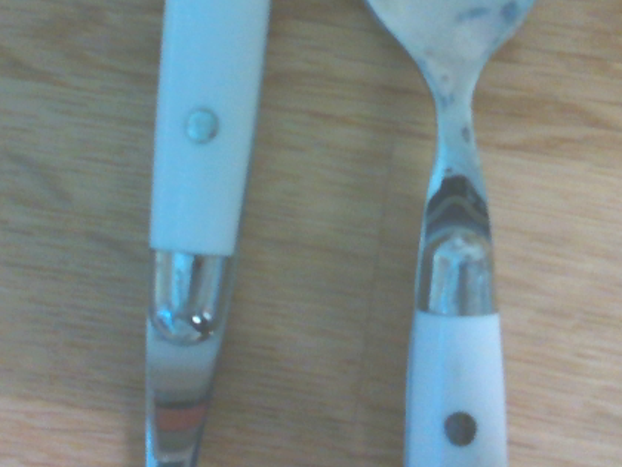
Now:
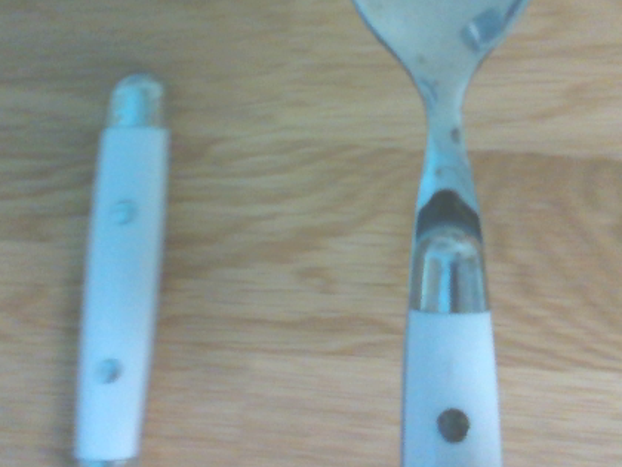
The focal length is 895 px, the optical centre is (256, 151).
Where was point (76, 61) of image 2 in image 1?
out of view
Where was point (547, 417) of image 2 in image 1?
out of view
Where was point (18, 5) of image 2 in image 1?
out of view
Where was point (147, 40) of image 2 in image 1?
out of view
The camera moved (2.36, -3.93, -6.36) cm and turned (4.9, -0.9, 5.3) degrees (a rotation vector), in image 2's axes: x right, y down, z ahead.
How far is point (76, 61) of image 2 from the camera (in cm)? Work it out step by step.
Match in image 1: out of view, so can't triangulate
Depth ~ 21.8 cm
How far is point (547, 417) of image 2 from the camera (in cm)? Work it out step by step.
Match in image 1: out of view, so can't triangulate
Depth ~ 21.4 cm
